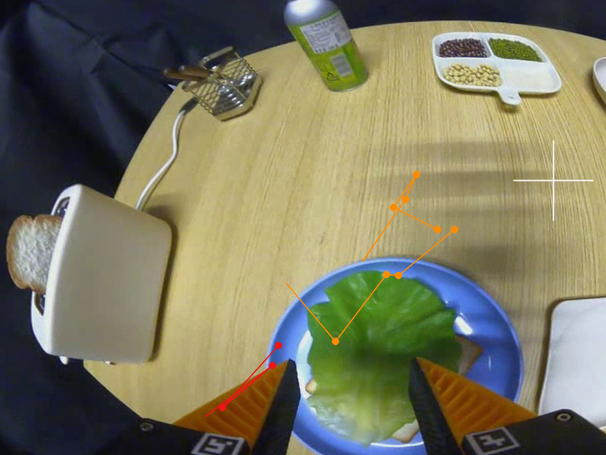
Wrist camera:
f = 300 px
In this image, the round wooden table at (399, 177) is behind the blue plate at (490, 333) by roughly 4.2 inches.
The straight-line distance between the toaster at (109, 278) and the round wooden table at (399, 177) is 13.7 inches.
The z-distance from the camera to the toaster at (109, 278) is 11.8 inches.
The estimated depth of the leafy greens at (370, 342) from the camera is 8.4 inches.
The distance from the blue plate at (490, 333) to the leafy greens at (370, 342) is 3.7 inches.
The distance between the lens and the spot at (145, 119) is 35.8 inches.
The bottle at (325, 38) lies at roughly 11.0 inches from the camera.
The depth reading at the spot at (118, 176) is 35.3 inches.
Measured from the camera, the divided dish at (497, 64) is 10.3 inches away.
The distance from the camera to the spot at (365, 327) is 8.7 inches.
